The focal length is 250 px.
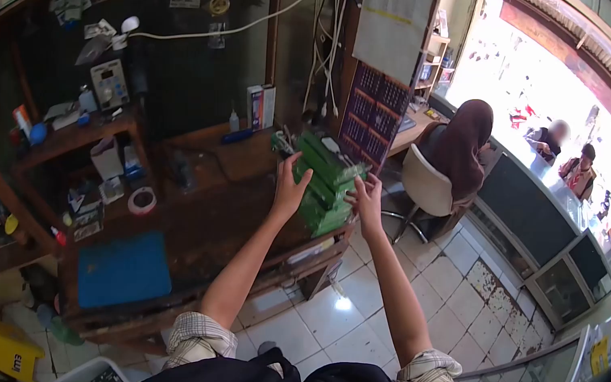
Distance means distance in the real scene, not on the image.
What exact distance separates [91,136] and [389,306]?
691 millimetres

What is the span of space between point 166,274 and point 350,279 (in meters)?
1.094

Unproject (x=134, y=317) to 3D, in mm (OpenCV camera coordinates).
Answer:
(-414, 331, 450)

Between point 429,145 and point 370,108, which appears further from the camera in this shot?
point 429,145

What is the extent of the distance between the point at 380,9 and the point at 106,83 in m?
0.604

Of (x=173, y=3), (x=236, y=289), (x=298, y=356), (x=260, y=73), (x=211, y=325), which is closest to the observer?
(x=211, y=325)

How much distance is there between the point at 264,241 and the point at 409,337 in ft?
0.979

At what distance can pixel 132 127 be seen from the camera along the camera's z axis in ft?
1.426

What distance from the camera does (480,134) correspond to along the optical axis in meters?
0.859

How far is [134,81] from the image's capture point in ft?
1.265

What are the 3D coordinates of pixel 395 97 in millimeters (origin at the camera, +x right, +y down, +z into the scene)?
(178, -178, 437)

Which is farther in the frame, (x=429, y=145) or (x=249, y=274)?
(x=429, y=145)

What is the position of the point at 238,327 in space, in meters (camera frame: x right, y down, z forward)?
(-0.320, 0.695, 1.082)

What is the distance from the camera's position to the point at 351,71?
50.4 cm

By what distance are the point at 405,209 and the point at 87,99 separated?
1877 mm

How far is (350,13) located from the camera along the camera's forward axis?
0.407 m

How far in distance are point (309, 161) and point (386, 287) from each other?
33.8 centimetres

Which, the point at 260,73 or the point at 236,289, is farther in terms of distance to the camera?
the point at 260,73

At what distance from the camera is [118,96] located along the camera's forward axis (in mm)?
418

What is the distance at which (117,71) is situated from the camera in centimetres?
38.7

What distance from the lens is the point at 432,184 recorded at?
112.8 cm

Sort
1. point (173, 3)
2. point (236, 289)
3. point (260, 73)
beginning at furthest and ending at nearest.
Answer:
point (260, 73), point (173, 3), point (236, 289)

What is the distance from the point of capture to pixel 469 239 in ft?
5.638
